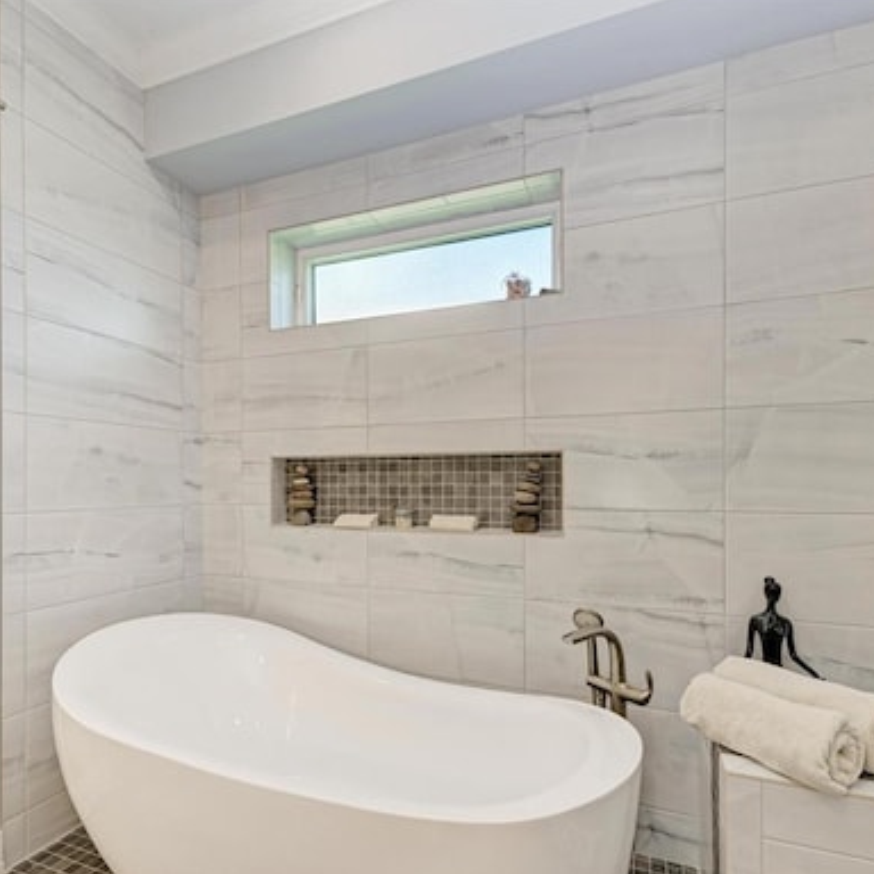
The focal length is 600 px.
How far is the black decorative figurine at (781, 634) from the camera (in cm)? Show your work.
Opposite edges: (770, 576), (816, 679)
Real span ≈ 30.4 cm
Span in the image = √((816 − 770)² + (679 − 576)²) = 113 px
Depth = focal length × real span / span in the image = 600 × 30.4 / 113 = 161.4 cm
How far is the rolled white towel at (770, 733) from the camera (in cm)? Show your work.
Opposite edges: (679, 705), (862, 762)
Real span ≈ 39.8 cm
Span in the image = √((862 − 679)² + (762 − 705)²) = 192 px
Depth = focal length × real span / span in the image = 600 × 39.8 / 192 = 124.4 cm
